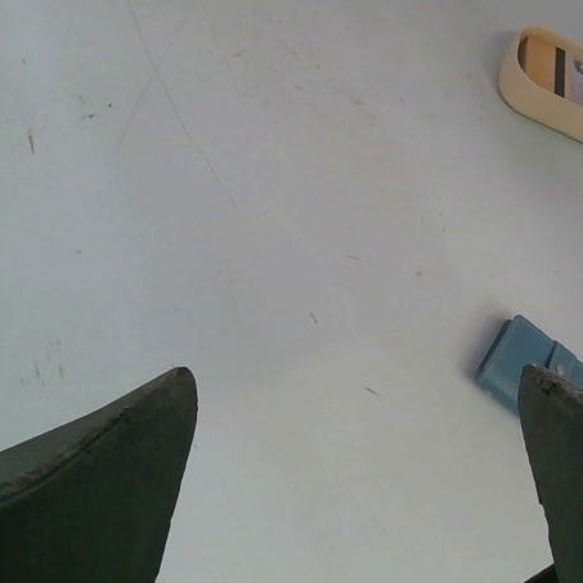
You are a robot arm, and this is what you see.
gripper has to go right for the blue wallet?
yep
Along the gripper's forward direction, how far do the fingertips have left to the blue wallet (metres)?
0.181 meters
